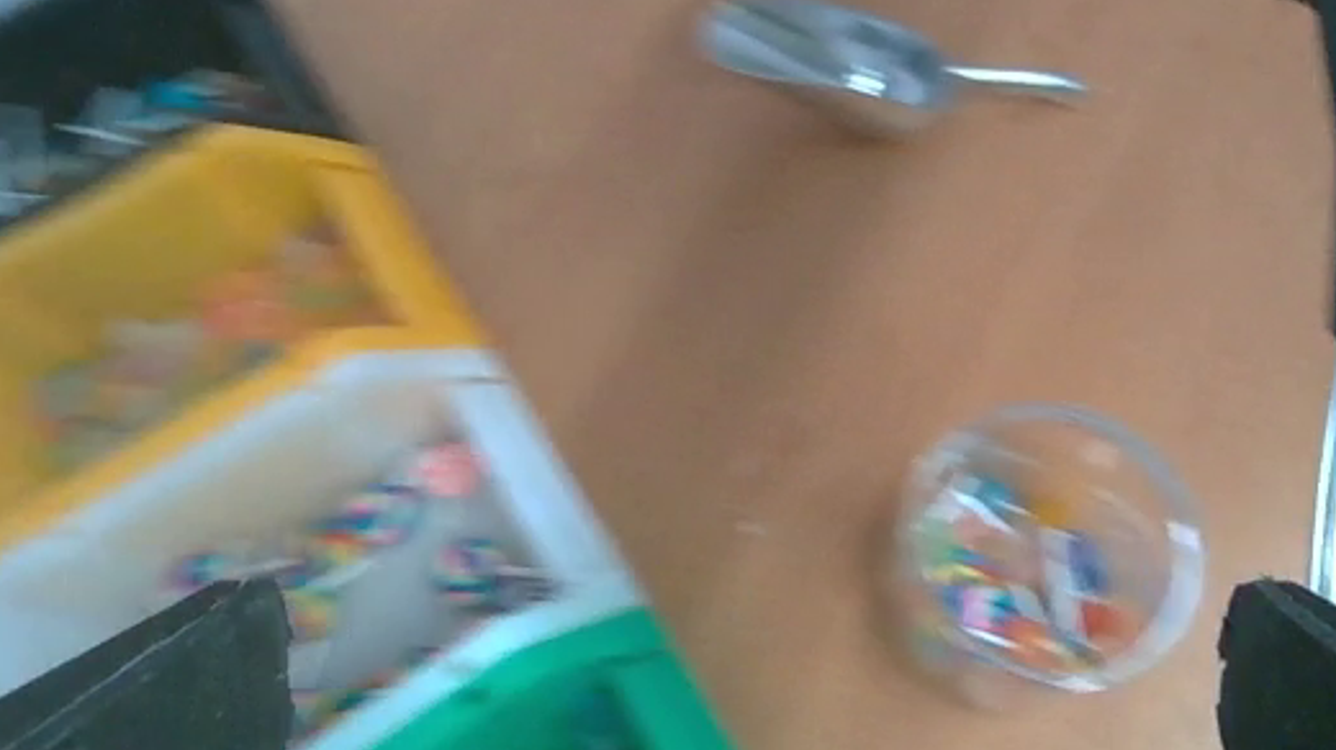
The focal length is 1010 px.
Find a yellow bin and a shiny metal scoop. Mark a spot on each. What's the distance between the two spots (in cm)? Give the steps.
Yellow bin: pixel (29, 304), depth ≈ 40.1 cm
Shiny metal scoop: pixel (874, 73), depth ≈ 44.1 cm
Difference in the image plane ≈ 36.0 cm
Depth difference = 44.1 - 40.1 = 4.0 cm
Distance = √(difference in the image plane² + depth difference²) = √(36.0² + 4.0²) = 36.2 cm
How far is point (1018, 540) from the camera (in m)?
0.373
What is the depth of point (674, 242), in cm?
45.6
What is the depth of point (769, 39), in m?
0.431
